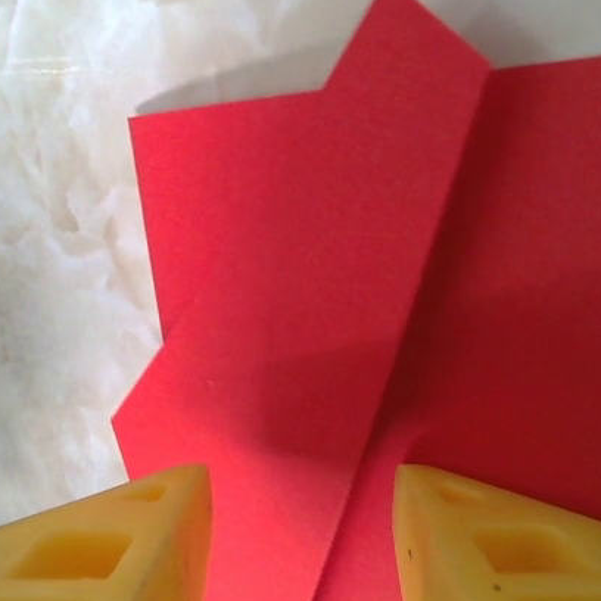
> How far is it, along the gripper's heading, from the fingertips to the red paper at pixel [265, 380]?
around 0.7 in
